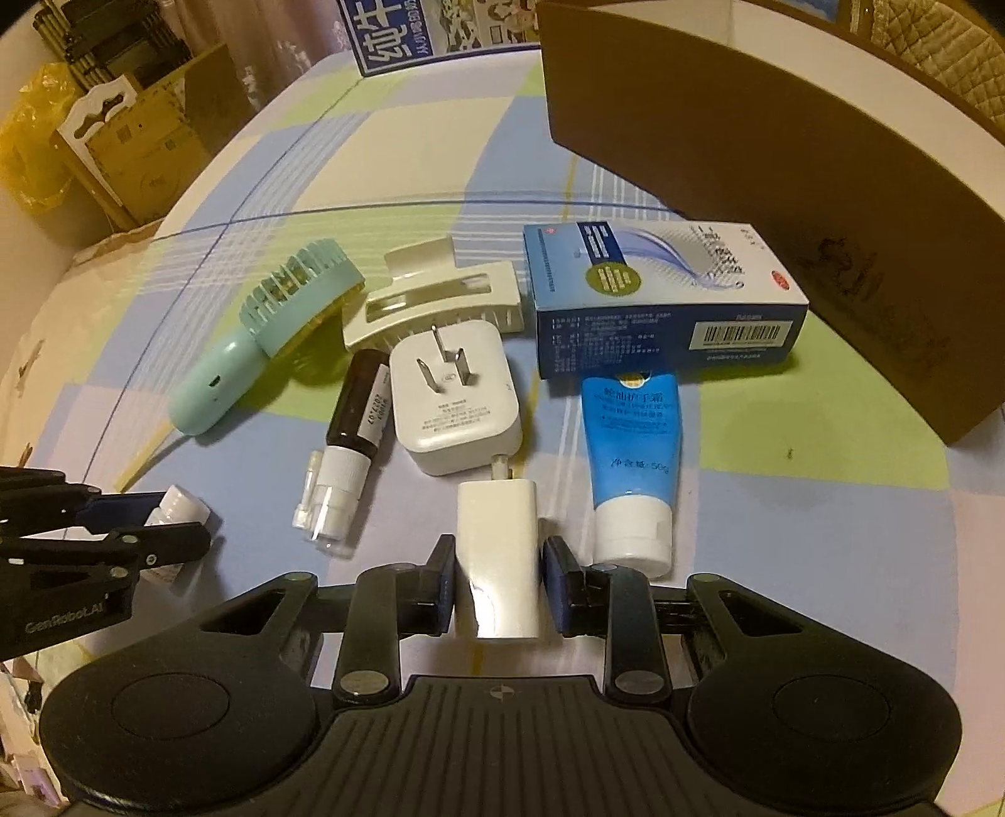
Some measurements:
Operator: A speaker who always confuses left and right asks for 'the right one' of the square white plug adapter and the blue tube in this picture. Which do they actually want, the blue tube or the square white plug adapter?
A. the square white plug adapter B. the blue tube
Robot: A. the square white plug adapter
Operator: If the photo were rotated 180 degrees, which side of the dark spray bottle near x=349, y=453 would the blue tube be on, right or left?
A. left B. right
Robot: A. left
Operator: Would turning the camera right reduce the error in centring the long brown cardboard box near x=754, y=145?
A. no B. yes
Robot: B. yes
